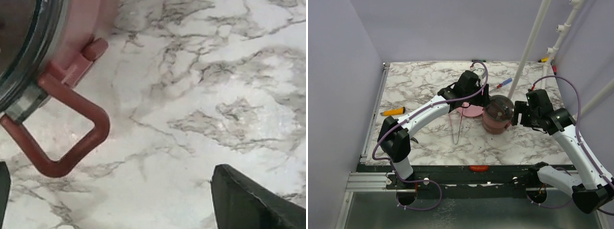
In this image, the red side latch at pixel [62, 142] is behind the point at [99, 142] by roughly one hundred eighty millimetres.
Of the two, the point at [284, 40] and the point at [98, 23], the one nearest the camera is the point at [98, 23].
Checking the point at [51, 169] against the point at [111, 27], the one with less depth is the point at [51, 169].
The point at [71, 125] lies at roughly three hundred forty-four millimetres from the camera.
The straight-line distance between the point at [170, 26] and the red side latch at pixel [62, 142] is one hundred thirty-four millimetres.
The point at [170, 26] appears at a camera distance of three hundred twenty-one millimetres.
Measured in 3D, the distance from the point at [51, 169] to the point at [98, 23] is one hundred eleven millimetres.
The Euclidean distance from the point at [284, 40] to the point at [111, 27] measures one hundred thirty-four millimetres.
